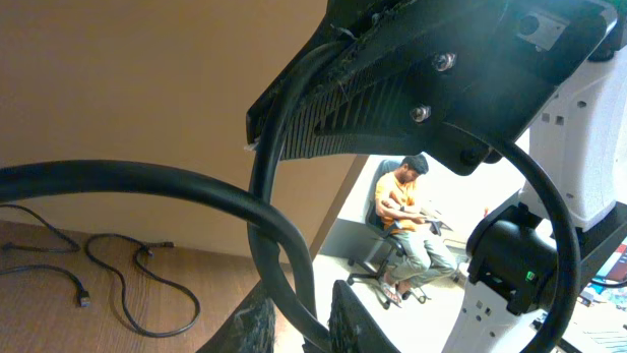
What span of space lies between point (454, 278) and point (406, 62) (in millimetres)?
4361

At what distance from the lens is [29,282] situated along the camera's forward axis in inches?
21.16

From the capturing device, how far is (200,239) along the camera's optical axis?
2.678ft

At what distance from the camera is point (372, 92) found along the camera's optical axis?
10.9 centimetres

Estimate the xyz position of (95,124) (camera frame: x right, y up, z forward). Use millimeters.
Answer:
(-428, 101, 637)

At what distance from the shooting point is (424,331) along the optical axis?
2622mm

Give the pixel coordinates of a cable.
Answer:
(278, 244)

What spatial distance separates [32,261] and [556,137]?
78.5cm

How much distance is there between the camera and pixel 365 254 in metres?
3.287

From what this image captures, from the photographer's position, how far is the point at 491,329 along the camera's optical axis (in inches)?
13.34

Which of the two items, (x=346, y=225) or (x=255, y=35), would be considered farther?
(x=346, y=225)

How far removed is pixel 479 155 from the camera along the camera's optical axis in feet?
0.432

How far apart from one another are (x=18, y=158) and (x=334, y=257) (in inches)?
110.70

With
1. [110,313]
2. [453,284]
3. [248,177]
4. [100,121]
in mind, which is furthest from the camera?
[453,284]

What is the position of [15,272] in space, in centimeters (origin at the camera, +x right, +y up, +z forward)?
(-50.1, -16.1, 54.2)

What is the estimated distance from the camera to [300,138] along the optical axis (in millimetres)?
100

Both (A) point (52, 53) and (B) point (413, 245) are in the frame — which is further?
(B) point (413, 245)
